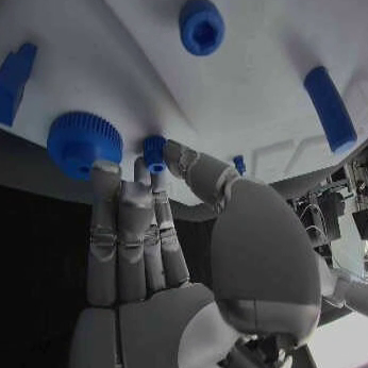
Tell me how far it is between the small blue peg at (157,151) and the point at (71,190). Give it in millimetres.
184 mm

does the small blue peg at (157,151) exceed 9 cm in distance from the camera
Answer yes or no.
Yes

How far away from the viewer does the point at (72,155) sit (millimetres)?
82 mm

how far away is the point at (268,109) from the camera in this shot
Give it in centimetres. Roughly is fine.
9 cm

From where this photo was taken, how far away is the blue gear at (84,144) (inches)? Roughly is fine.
3 in

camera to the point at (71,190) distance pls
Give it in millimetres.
195 mm

